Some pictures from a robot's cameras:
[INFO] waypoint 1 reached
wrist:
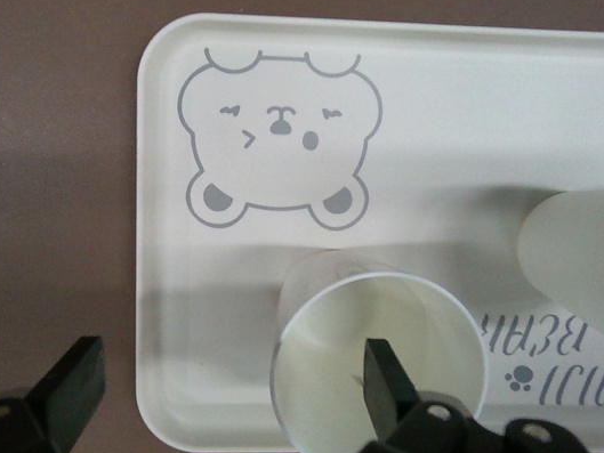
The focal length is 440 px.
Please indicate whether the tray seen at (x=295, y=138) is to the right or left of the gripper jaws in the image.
right
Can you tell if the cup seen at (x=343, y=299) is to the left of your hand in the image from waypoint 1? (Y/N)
N
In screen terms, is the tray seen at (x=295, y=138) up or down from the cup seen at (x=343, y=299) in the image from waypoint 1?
up
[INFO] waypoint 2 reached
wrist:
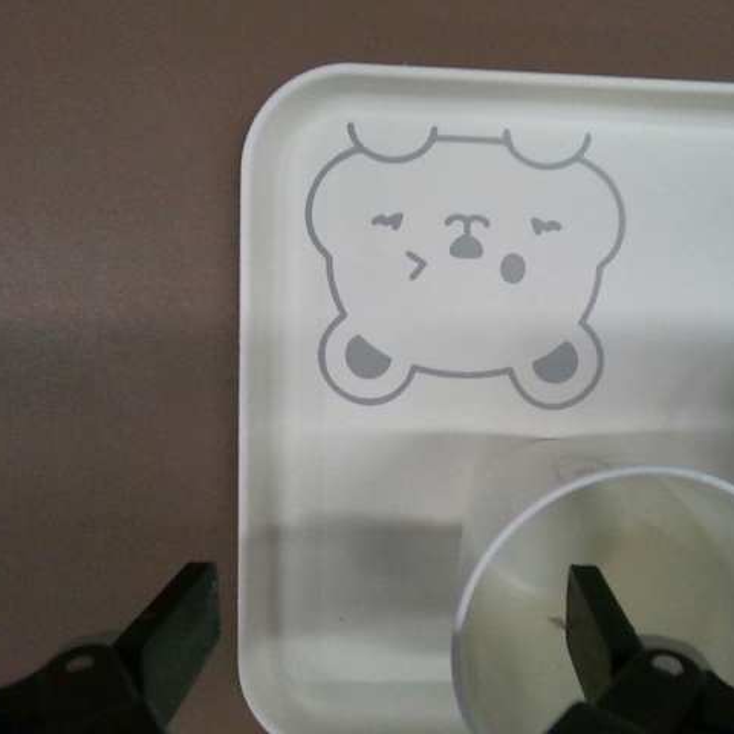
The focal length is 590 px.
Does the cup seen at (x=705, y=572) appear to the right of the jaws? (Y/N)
Y
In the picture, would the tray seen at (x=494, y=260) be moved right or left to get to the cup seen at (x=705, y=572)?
right
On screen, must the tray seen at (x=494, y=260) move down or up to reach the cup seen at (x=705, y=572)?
down
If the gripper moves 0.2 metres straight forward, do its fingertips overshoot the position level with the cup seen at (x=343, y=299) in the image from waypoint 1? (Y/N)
Y
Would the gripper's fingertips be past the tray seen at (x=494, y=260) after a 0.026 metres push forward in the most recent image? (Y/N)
N
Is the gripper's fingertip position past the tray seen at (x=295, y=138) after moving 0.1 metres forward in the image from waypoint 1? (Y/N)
Y
